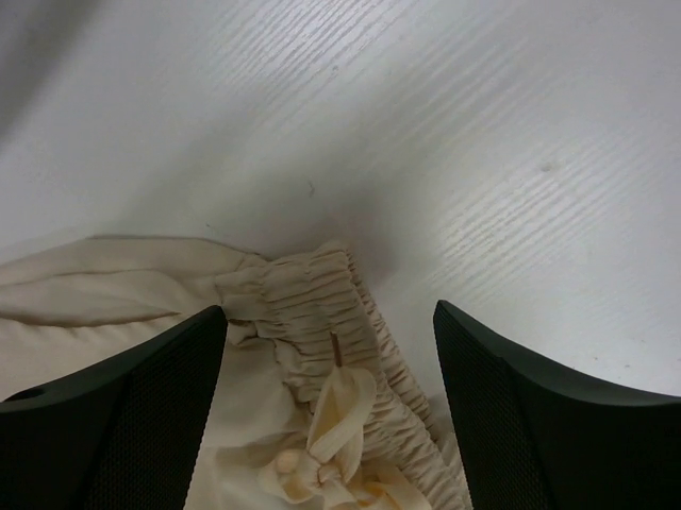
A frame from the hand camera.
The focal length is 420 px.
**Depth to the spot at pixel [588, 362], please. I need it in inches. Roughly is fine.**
8 inches.

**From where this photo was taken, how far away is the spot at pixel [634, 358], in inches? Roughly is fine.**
7 inches.

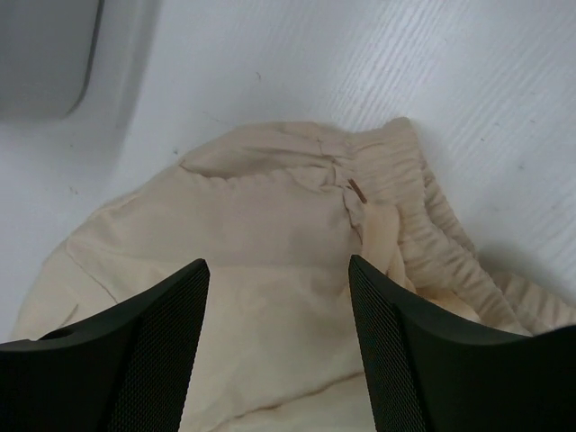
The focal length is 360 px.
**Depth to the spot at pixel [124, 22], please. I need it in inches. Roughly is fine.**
11 inches.

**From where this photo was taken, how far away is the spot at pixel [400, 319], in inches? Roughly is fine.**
3 inches.

